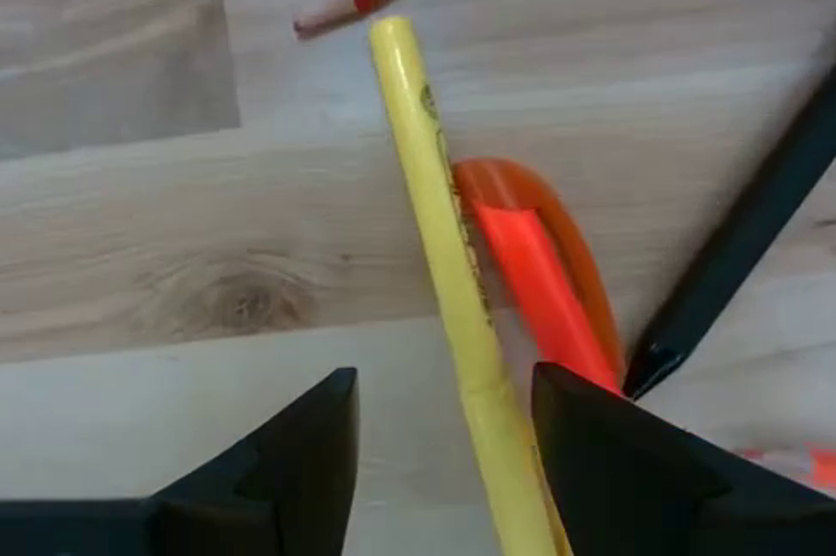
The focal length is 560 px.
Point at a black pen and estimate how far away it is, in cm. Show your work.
Position in the image: (774, 209)
Edge pixels: (759, 168), (803, 201)
Span in pixels = sqrt((803 - 759)^2 + (201 - 168)^2) = 55 px
Actual span ≈ 1.1 cm
Depth = focal length * actual span / span in pixels = 560 * 1.1 / 55 = 11.2 cm
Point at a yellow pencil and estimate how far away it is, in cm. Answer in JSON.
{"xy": [453, 287], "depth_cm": 11.3}
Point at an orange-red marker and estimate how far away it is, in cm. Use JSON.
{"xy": [532, 277], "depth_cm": 11.2}
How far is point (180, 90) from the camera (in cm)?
11.5
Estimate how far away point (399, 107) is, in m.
0.112
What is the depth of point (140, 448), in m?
0.126
